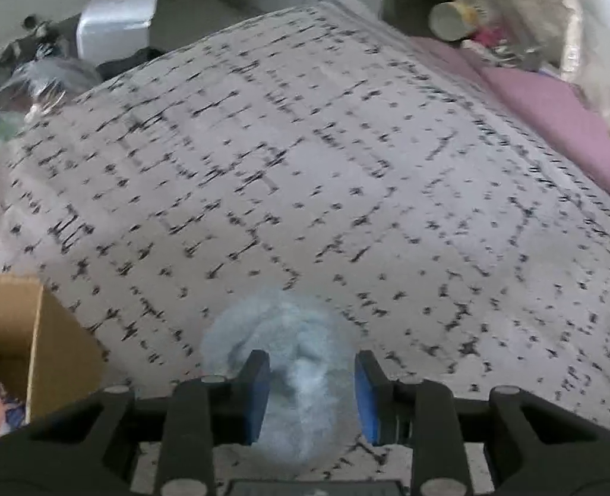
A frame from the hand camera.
range to the point at (x=164, y=189) (cm) = 30.7
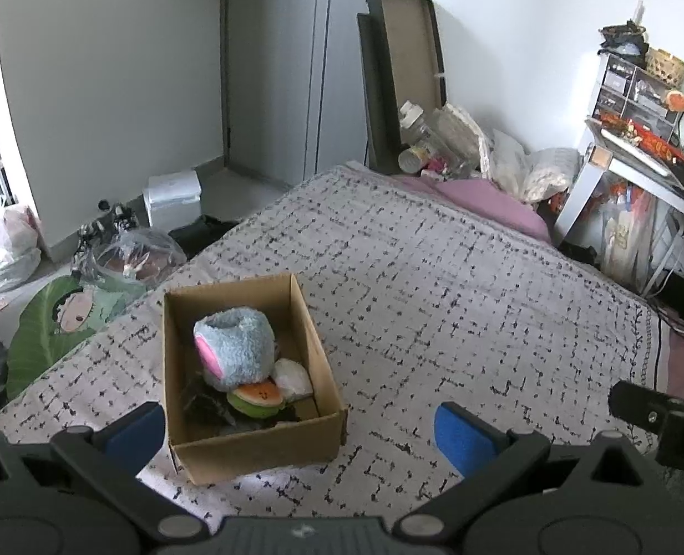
range to the point at (x=482, y=304) (cm) = 59.3
